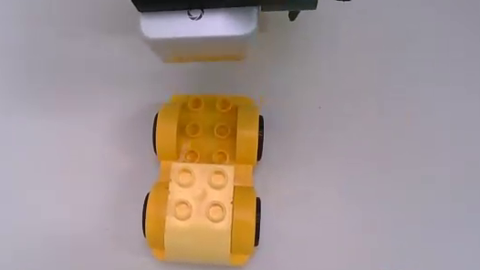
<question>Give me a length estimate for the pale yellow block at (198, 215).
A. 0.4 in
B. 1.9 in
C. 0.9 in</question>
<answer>B. 1.9 in</answer>
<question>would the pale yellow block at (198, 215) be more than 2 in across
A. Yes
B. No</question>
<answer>B. No</answer>
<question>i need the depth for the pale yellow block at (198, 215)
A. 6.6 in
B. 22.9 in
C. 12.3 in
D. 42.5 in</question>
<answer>A. 6.6 in</answer>
